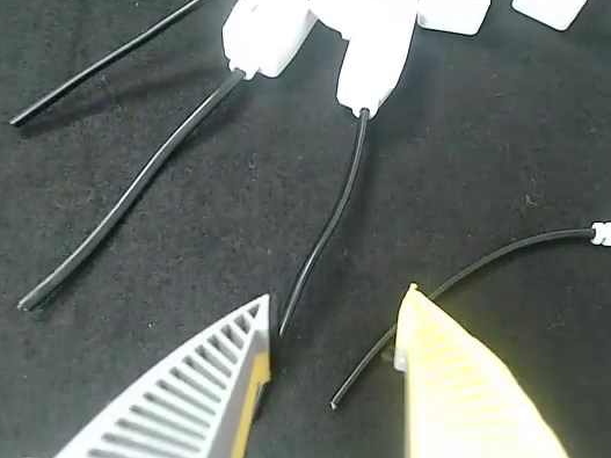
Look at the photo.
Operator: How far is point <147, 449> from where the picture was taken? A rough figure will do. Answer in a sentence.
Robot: It's 80 mm away.
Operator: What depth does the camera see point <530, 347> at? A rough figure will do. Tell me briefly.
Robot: About 198 mm.
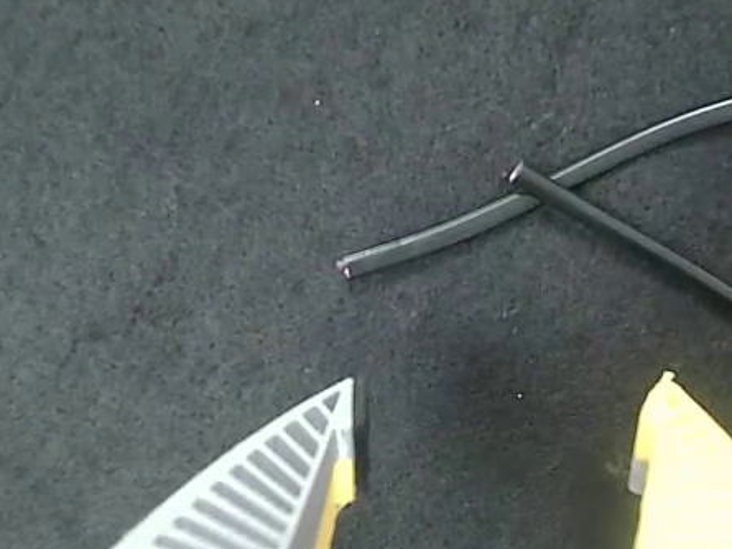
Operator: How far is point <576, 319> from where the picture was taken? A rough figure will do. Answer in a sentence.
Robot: It's 155 mm away.
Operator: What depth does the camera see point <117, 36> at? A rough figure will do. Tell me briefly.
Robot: About 149 mm.
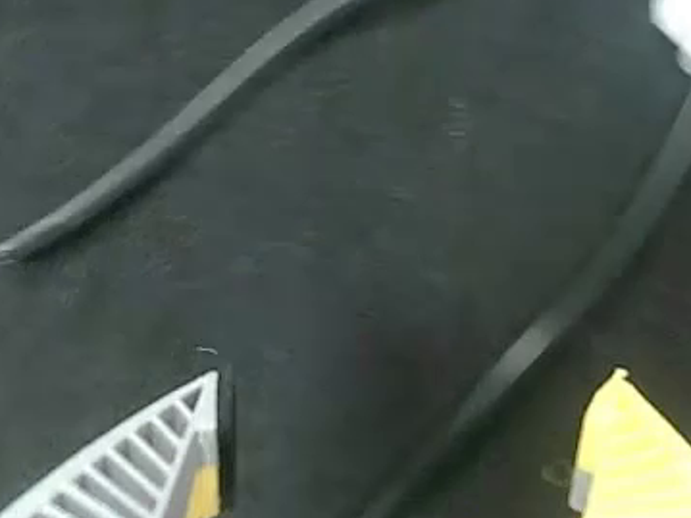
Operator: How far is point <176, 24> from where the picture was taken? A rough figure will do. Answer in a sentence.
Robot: It's 182 mm away.
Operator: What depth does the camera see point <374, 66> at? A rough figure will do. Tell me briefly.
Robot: About 188 mm.
